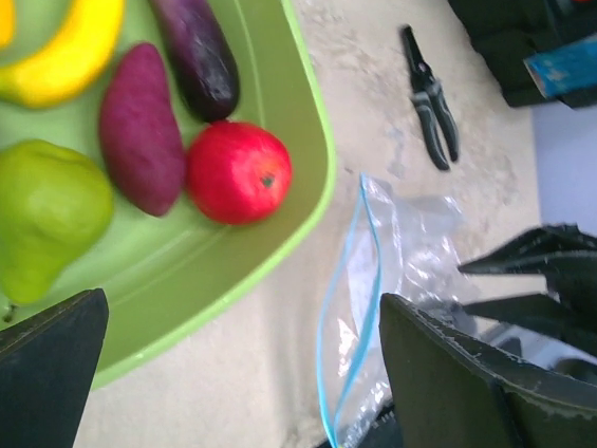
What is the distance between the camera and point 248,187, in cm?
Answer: 30.3 cm, roughly.
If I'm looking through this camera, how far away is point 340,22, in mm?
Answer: Approximately 462 mm.
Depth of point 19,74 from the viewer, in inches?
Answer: 9.8 in.
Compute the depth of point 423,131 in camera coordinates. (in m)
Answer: 0.551 m, roughly.
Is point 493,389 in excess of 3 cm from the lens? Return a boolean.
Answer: True
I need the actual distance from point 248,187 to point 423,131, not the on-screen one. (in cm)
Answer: About 31.8 cm.
